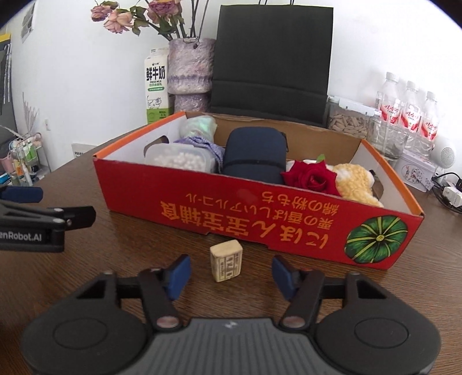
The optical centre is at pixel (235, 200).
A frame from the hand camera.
Q1. where is the yellow plush toy relative to the camera? answer as x, y, z in mm, using x right, y down, z forward.
A1. (128, -29, 199)

Q2. The camera defines the axes x right, y down, z forward. What's the position of the dark blue pouch relative to it in mm?
A2. (24, -56, 225)

